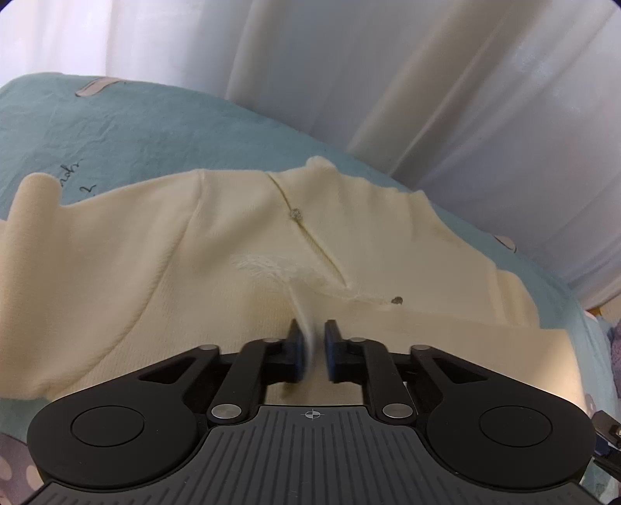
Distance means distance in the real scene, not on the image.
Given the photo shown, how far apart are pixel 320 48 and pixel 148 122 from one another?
7.71 inches

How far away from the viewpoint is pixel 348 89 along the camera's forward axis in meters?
0.30

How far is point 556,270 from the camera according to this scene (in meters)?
0.50

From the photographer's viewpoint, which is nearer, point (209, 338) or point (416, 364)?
point (416, 364)

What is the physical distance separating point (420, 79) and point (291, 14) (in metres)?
0.15

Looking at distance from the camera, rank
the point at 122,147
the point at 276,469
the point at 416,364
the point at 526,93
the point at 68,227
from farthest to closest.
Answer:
1. the point at 526,93
2. the point at 122,147
3. the point at 68,227
4. the point at 416,364
5. the point at 276,469

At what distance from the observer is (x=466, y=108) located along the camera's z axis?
0.30 meters

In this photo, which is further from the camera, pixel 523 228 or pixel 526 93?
pixel 523 228

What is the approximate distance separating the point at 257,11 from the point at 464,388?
0.35 meters

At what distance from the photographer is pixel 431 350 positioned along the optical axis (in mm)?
92

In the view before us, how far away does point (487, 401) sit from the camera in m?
0.06

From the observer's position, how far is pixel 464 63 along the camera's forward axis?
22.9 cm

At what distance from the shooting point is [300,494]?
0.04 m

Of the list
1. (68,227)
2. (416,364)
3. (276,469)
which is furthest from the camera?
(68,227)

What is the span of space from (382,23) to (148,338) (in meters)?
0.34

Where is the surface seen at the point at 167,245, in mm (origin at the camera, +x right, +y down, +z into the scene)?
(-89, -6, 163)

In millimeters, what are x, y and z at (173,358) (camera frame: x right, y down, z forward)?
(-45, 33, 83)

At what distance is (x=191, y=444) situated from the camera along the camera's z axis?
0.155ft

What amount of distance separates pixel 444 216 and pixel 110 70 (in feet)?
1.60

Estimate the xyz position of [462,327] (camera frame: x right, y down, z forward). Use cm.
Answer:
(11.7, 5.6, 20.3)

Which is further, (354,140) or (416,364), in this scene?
(354,140)

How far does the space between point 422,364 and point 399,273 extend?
6.09 inches

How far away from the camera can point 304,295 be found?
0.16 metres
